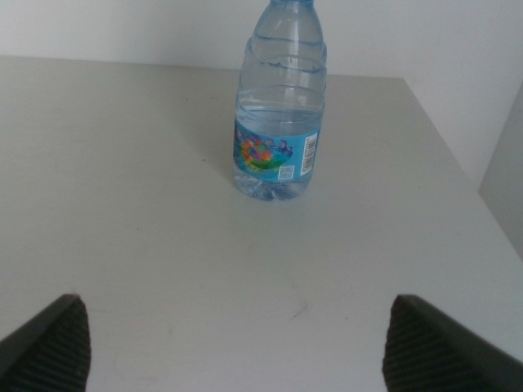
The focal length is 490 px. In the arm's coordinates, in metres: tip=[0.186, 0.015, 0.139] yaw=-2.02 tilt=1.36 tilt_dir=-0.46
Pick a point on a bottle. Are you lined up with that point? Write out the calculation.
Bottle: at (283, 69)
Going straight down, the gripper lands: below the image
Offset right in the image ≈ 0.041 m
Offset up in the image ≈ 0.243 m
Image right, in the arm's axes = (cos(yaw), sin(yaw)) = (cos(-2.02), sin(-2.02)) = (-0.434, -0.901)
Image up, in the arm's axes = (-sin(yaw), cos(yaw)) = (0.901, -0.434)
Move = offset right × image right + offset up × image up = 0.041 × (-0.434, -0.901) + 0.243 × (0.901, -0.434) = (0.201, -0.142) m
New position = tip + move = (0.186, 0.015) + (0.201, -0.142) = (0.387, -0.127) m
Distance to move = √(0.201² + (-0.142)²) = 0.246 m
Lined up (within 0.02 m)? 0.246 ≥ 0.02, so no
